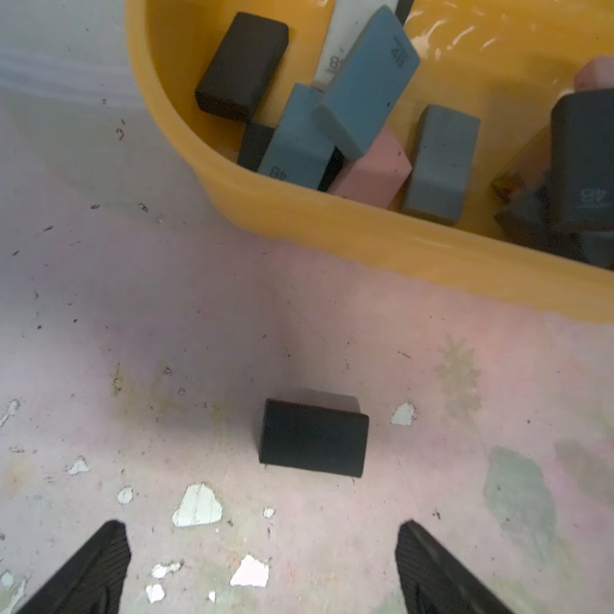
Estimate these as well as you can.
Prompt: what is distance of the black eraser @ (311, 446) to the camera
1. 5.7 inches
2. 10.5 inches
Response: 1

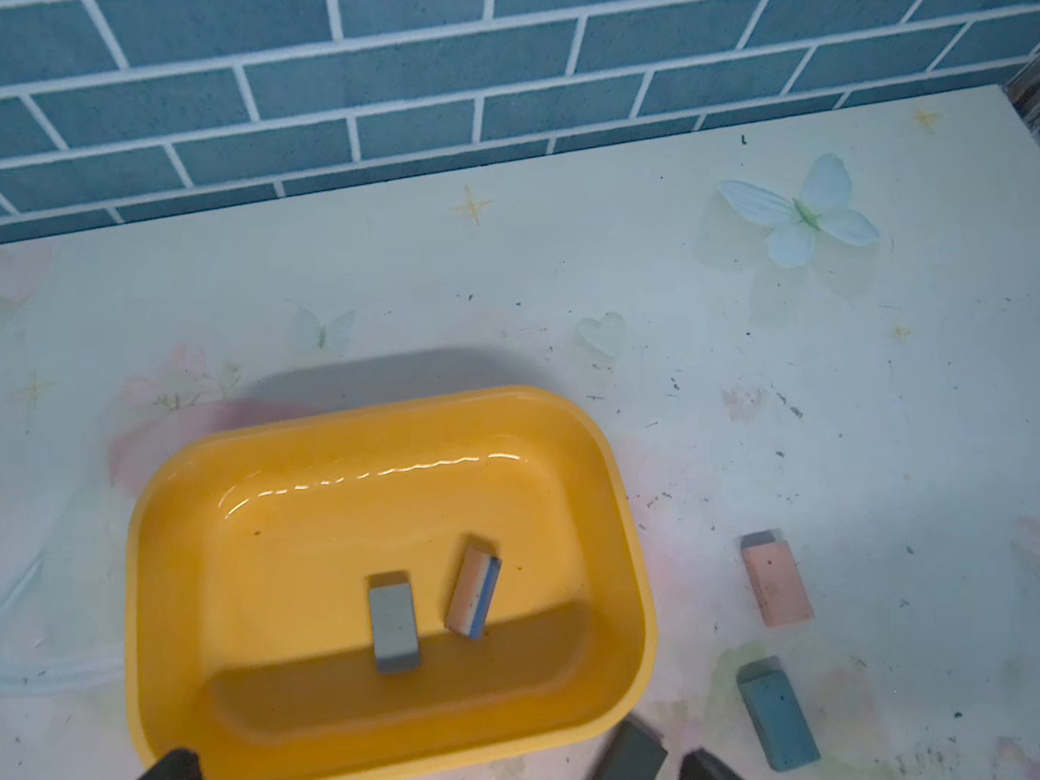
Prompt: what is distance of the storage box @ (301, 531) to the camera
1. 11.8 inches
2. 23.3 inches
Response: 1

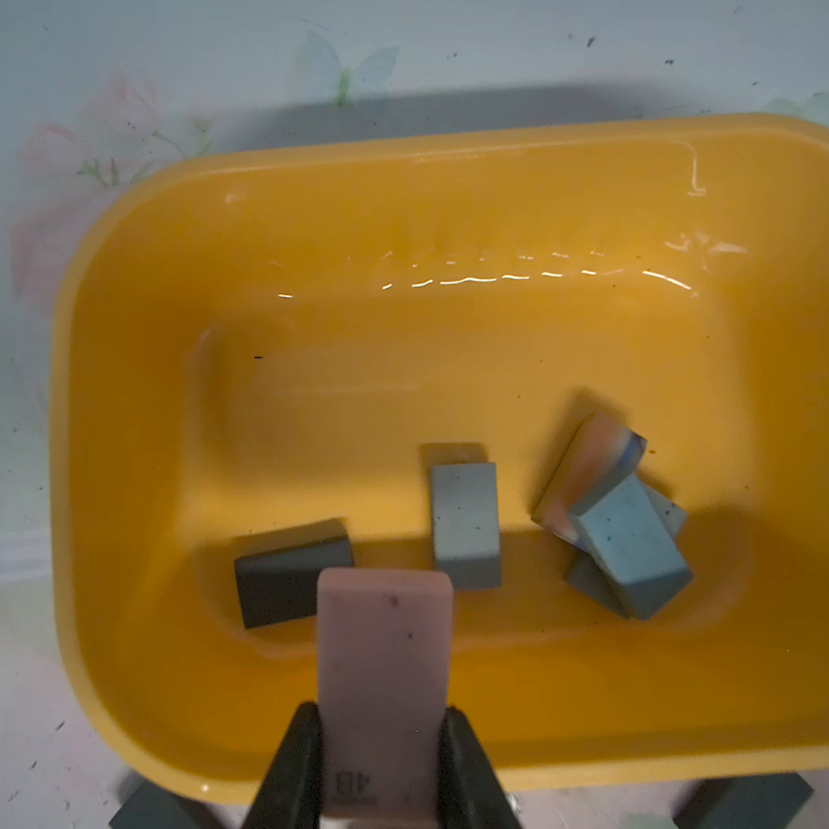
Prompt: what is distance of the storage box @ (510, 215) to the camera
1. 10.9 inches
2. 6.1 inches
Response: 2

